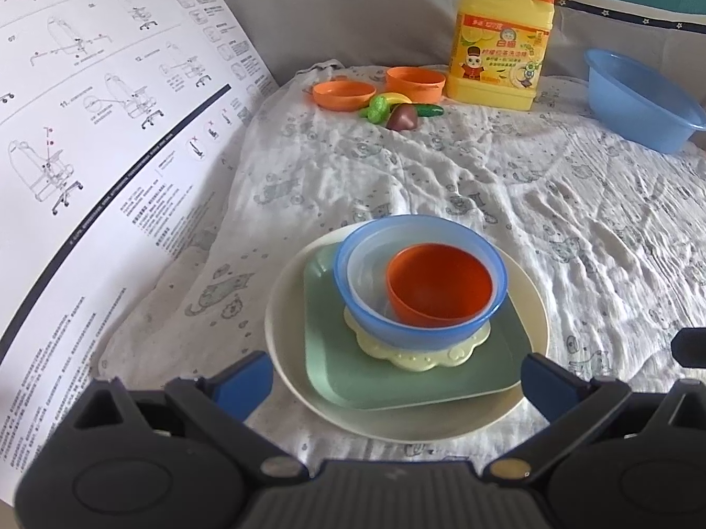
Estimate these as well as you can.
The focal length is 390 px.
To fit around the orange bowl near (436, 284), the fingers should spread 6.6 centimeters.
The range from the camera to the cream round plate near (448, 419) is 20.8 centimeters.
Looking at the orange bowl near (436, 284) and the yellow detergent jug near (503, 32), the camera sits closer to the orange bowl.
Of the blue bowl near (633, 100) and the large instruction sheet near (119, 83), the lower depth value goes to the large instruction sheet.
